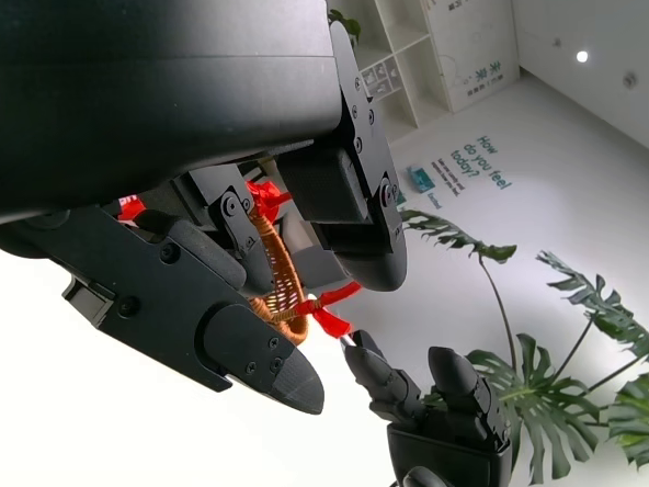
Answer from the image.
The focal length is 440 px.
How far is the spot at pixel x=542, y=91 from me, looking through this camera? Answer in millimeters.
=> 3770 mm
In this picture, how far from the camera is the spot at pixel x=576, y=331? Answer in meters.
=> 2.585 m
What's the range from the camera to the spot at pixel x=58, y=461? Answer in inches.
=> 8.8 in
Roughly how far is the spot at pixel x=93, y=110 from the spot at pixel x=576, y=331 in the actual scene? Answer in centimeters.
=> 302.6 cm
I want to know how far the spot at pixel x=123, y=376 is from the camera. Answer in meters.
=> 0.290 m
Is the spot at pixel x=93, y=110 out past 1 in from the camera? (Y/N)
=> Y
